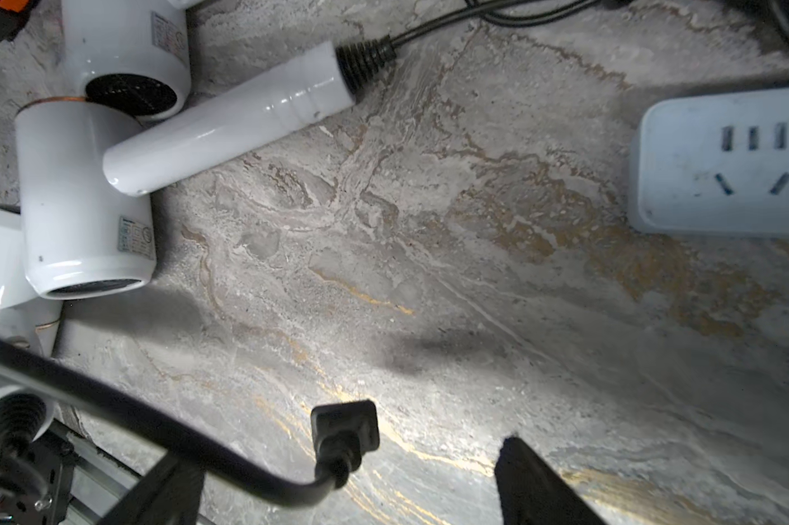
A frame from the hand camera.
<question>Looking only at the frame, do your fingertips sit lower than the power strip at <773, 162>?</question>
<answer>Yes.</answer>
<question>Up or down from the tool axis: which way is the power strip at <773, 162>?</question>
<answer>It's up.</answer>
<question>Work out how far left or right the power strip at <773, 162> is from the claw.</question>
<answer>5.4 inches to the right, more or less.</answer>
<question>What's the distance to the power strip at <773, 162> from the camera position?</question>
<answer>4.9 inches, roughly.</answer>
